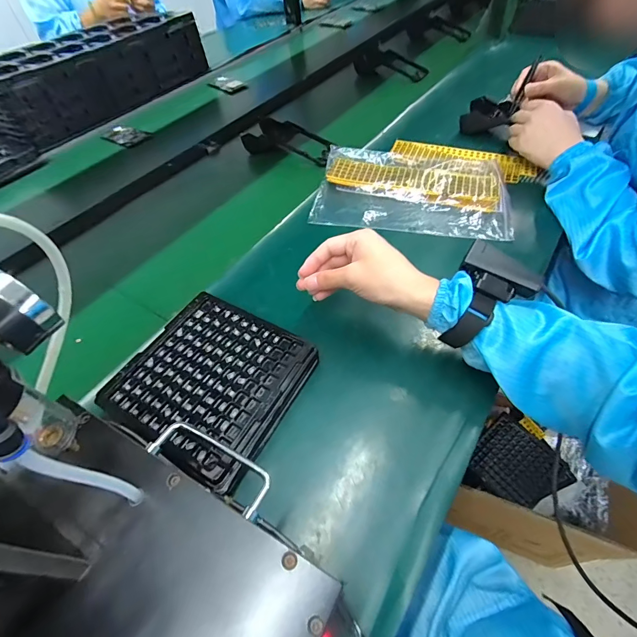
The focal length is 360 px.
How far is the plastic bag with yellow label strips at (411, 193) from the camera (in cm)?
57.9
